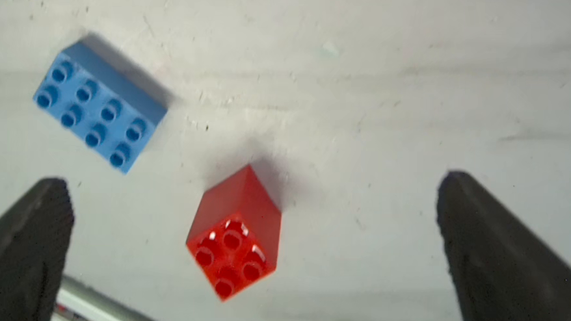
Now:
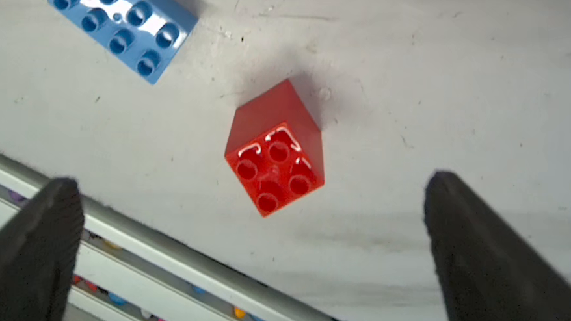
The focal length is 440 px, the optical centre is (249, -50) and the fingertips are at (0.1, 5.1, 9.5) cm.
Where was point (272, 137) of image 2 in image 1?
[228, 225]
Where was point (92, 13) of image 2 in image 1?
[70, 109]
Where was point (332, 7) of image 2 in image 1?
[285, 98]
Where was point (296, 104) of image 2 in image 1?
[256, 189]
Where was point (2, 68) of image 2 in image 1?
out of view
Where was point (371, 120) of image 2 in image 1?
[326, 202]
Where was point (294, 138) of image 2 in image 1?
[246, 227]
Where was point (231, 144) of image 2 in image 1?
[194, 229]
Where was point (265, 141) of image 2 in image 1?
[222, 228]
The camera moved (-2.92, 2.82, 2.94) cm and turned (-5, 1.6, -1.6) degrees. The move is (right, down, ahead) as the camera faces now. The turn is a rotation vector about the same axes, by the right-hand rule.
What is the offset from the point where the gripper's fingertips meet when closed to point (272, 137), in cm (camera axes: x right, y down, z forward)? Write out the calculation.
Same point in image 1: (228, 225)
Lens distortion: small
Corrected for the turn = (228, 225) rotated by (5, -1.6, 1.6) degrees = (210, 174)
Shift in x = 210 - 272 = -62 px
Pixels from centre = 210 - 249 = -39 px
Depth = (focal length * move right - pixels from centre * move ahead) / shift = (440 * (-2.92) - (-39) * 2.94) / (-62) = (-1284.8 - (-114.66)) / (-62) = -1170.14 / (-62) = 18.9 cm
Right of the camera ≈ 1.0 cm
Down from the camera ≈ 7.5 cm
From the fingertips = (right, down, depth) - fingertips = (1.0, 7.5, 18.9) - (0.1, 5.1, 9.5) = (0.9, 2.4, 9.4) cm
Between the fingers? no
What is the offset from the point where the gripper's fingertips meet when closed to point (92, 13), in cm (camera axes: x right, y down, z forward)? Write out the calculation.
Same point in image 1: (70, 109)
Lens distortion: small, but non-square pixels can throw off triangulation
Estimated depth ≈ 20.4 cm
Right of the camera ≈ -7.3 cm
Down from the camera ≈ 2.7 cm
From the fingertips = (right, down, depth) - fingertips = (-7.3, 2.7, 20.4) - (0.1, 5.1, 9.5) = (-7.4, -2.4, 10.9) cm
Between the fingers? no
